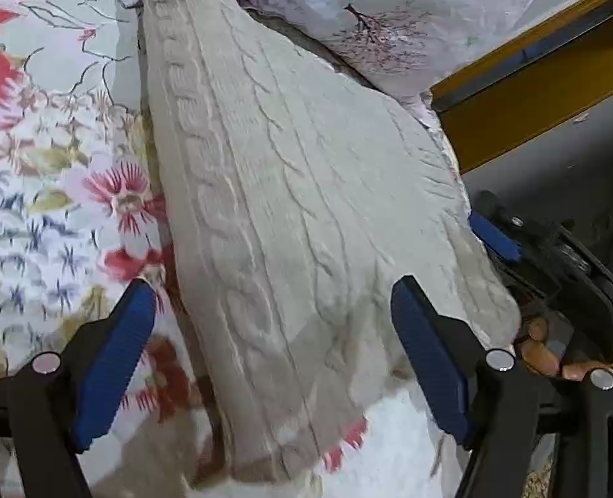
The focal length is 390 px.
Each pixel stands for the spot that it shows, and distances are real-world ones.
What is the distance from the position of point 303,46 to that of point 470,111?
56.39 inches

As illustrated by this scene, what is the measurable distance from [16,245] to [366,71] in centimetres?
37.7

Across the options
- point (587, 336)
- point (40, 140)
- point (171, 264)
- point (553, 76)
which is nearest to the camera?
point (40, 140)

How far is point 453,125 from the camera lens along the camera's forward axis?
155.0cm

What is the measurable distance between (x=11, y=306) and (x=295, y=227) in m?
0.094

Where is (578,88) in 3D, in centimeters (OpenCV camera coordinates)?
(112.3, -58.3, 119.5)

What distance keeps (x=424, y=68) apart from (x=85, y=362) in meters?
0.421

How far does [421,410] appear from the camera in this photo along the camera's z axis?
25.6cm

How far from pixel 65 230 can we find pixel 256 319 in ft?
0.229

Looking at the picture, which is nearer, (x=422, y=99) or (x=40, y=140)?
(x=40, y=140)

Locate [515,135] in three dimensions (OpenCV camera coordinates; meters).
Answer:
(0.872, -0.431, 1.395)

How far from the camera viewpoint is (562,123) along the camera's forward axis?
1307 mm

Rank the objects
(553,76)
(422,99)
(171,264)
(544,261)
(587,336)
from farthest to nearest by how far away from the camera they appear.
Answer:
(553,76)
(422,99)
(544,261)
(587,336)
(171,264)

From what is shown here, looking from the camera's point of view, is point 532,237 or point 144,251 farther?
point 532,237

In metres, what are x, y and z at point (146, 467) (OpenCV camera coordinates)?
(-0.050, 0.075, 0.108)

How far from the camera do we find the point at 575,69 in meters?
1.183

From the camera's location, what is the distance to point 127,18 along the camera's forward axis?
0.516 ft

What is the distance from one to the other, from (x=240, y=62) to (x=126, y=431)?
0.146m

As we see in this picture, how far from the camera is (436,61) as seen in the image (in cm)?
37.8

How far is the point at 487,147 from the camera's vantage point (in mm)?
1471

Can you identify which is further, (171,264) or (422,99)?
(422,99)

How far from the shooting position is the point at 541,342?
0.262 m

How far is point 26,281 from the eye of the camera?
9.7cm
